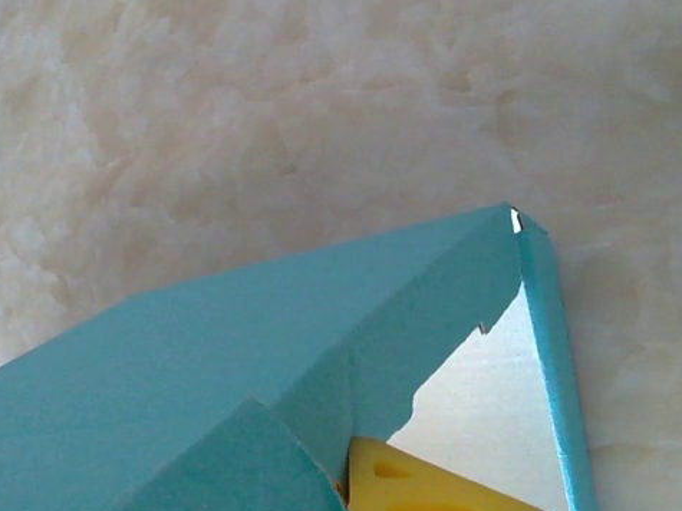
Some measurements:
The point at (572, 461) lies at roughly 17.5cm from the camera.
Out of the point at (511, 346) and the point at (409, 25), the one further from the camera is the point at (409, 25).
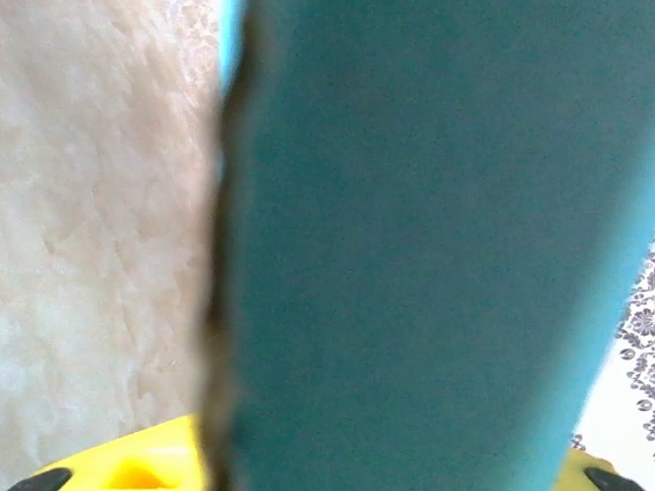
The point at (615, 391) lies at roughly 51.0cm from the camera.
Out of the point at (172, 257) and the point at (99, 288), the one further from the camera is the point at (172, 257).
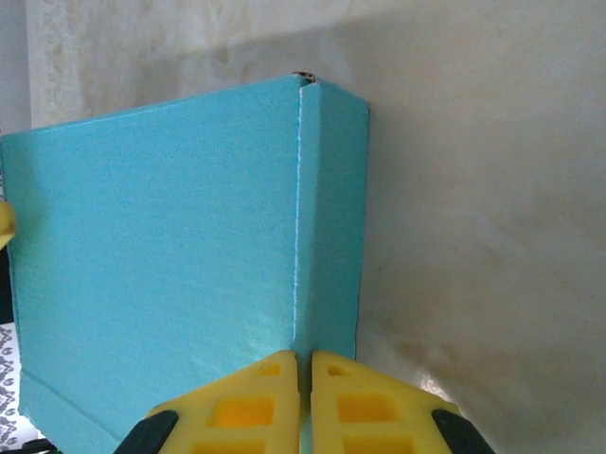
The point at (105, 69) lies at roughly 27.8cm from the camera.
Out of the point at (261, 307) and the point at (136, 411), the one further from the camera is the point at (136, 411).
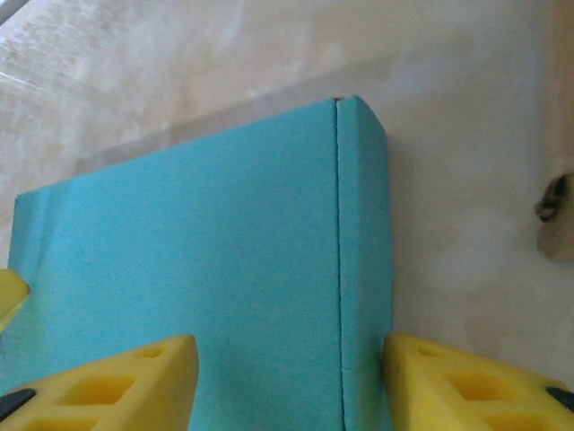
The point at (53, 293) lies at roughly 15.6cm from the camera.
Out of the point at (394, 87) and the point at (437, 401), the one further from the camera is the point at (394, 87).
